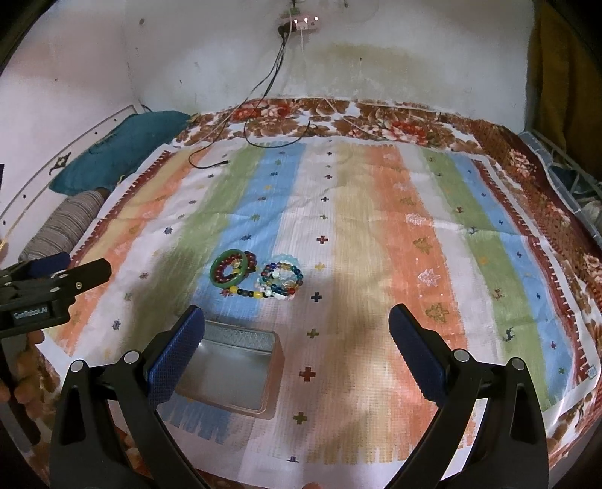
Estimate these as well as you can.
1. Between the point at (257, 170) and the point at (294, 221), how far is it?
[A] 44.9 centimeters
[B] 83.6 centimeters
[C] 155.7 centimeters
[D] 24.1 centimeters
[D]
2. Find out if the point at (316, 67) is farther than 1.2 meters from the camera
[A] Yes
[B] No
[B]
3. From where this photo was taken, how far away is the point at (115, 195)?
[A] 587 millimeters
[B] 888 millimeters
[A]
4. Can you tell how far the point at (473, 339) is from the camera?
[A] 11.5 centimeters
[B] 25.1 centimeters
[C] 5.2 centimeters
[B]
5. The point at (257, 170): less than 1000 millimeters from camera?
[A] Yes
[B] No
[A]
